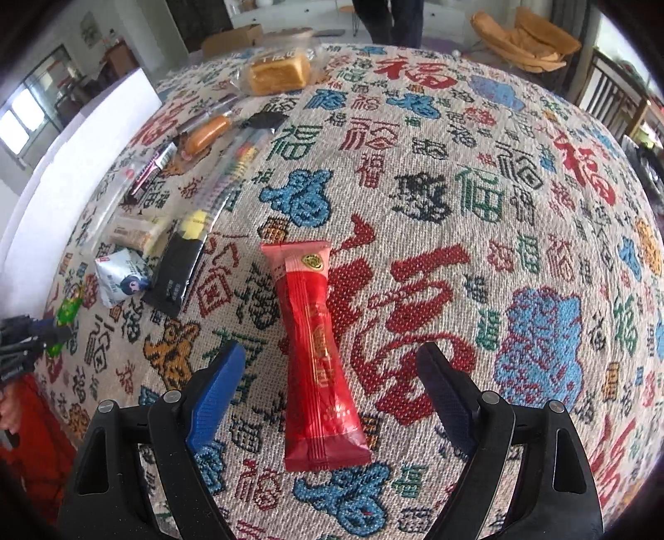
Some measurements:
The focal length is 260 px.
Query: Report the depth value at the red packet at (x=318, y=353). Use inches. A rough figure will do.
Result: Around 5 in
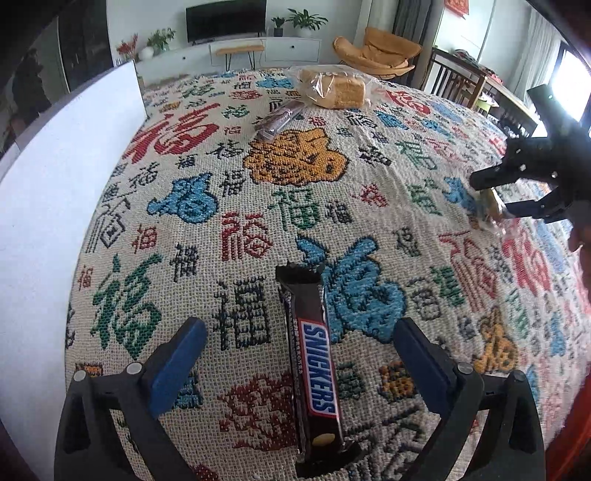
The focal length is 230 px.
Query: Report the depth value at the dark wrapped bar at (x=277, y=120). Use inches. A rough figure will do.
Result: Around 8 in
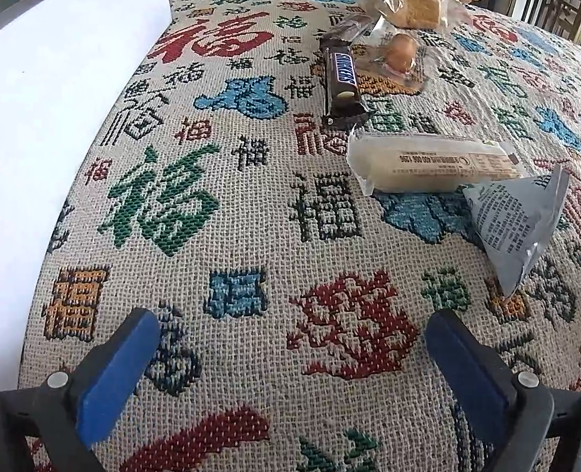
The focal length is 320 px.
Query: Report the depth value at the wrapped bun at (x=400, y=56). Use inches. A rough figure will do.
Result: Around 8 in
